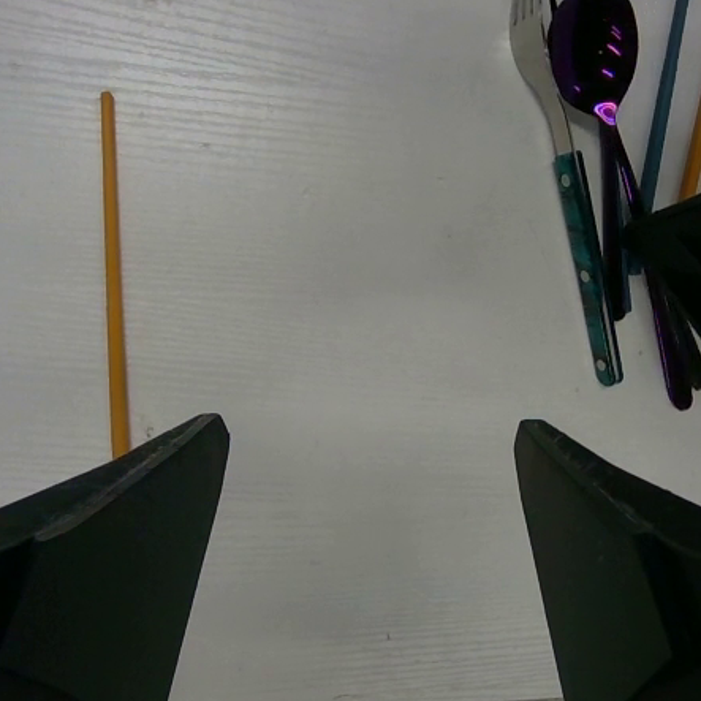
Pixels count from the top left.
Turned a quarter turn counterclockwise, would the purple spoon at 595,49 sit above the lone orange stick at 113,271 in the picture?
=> yes
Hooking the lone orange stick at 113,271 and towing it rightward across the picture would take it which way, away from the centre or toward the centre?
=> toward the centre
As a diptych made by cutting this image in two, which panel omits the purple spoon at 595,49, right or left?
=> left
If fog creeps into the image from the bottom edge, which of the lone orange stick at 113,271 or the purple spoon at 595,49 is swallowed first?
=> the lone orange stick
